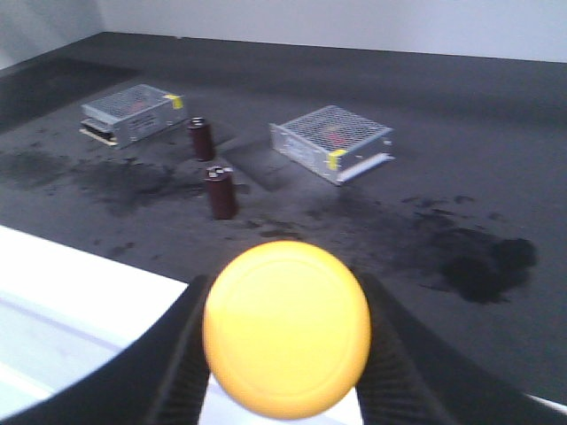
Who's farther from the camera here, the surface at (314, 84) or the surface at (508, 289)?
surface at (314, 84)
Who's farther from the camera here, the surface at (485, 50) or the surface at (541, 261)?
surface at (485, 50)
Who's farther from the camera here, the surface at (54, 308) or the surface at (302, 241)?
surface at (302, 241)
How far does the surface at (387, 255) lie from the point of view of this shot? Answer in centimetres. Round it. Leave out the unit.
42
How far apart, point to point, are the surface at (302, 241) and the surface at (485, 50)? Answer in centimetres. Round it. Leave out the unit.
66
